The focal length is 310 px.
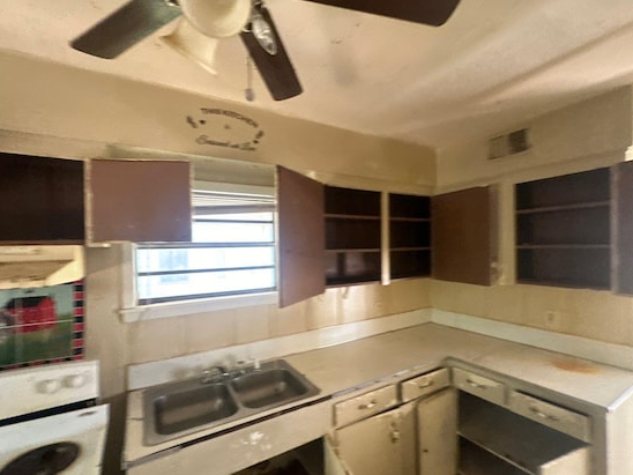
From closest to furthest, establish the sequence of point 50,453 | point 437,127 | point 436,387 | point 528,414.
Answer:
point 50,453 → point 528,414 → point 436,387 → point 437,127

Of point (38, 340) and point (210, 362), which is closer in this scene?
point (38, 340)

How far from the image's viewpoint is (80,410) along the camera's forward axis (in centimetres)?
124

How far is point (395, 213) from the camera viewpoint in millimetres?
2493

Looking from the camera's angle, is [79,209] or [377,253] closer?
[79,209]

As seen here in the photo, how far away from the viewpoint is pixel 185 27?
85 centimetres

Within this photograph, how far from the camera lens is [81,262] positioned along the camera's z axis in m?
1.29

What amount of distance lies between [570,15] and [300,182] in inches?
46.6

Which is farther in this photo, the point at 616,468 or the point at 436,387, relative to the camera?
the point at 436,387

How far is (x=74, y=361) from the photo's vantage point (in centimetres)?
135

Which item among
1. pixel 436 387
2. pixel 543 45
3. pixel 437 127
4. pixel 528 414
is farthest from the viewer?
pixel 437 127

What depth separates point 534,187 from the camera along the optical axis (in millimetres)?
2063

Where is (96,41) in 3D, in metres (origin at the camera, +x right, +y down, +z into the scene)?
(-0.63, -0.56, 0.90)

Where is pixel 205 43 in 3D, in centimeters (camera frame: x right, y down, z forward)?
(-31, -54, 88)

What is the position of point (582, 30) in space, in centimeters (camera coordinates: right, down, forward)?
(98, -76, 116)

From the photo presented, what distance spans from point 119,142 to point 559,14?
1849 mm

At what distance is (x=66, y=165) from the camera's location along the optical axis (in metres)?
1.33

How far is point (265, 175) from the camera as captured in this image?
1863 millimetres

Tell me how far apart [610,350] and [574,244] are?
0.60 meters

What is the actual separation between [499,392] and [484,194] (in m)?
1.18

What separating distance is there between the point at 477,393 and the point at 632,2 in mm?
1782

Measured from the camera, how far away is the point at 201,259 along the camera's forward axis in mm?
1732

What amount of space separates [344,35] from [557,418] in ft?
6.20
